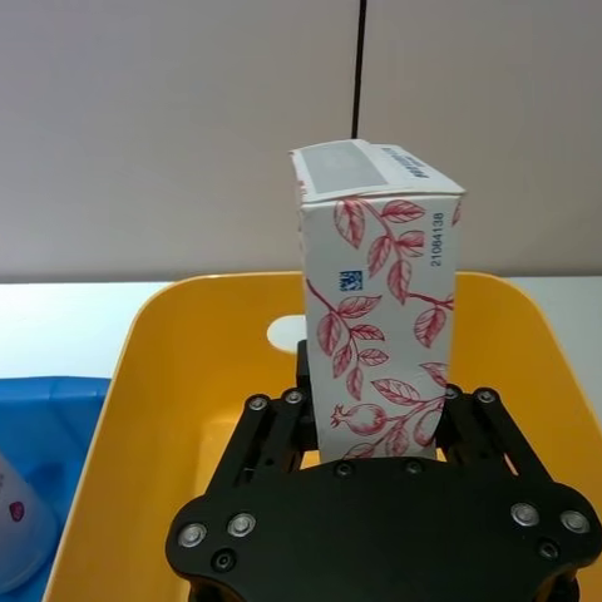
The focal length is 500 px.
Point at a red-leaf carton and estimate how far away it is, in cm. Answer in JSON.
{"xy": [375, 351], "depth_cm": 12.2}
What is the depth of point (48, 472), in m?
0.28
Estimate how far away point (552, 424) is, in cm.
22.1
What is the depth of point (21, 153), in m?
0.33
